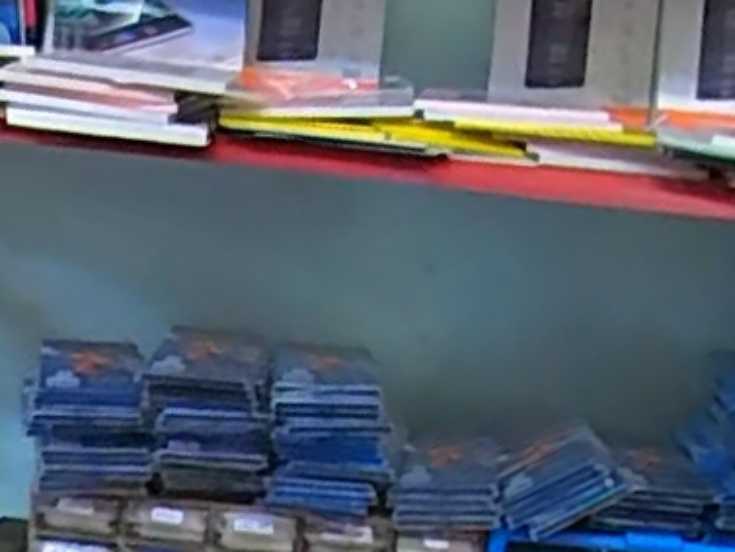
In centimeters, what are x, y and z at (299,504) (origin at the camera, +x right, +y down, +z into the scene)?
(-7.8, 26.1, 134.6)

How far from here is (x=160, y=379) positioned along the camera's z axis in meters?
1.30

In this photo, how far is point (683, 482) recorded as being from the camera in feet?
4.68

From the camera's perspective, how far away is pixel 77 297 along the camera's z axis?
1.73 meters

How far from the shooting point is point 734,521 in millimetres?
1378

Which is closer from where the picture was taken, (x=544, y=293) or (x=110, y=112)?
(x=110, y=112)

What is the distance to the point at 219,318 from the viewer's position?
1.69 metres

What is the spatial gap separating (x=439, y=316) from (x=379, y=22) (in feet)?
1.24

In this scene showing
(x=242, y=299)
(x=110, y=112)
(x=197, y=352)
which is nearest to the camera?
(x=110, y=112)

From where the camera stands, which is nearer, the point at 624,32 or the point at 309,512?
the point at 309,512

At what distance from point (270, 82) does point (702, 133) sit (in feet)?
1.73

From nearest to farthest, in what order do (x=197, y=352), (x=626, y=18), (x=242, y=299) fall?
(x=197, y=352) → (x=626, y=18) → (x=242, y=299)

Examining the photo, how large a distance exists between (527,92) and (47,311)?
2.495ft

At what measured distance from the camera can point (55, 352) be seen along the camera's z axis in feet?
4.60

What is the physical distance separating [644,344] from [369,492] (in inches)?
15.58

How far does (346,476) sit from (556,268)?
0.41 m

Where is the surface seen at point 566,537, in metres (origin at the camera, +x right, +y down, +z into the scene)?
(0.224, 0.295, 1.332)

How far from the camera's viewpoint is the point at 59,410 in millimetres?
1317

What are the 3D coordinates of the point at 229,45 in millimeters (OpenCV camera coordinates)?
(-165, -272, 1424)

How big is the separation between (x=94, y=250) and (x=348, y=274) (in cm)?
39.5

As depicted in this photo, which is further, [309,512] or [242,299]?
[242,299]

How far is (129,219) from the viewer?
174.5 cm

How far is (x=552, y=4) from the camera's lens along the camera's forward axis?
1501 millimetres
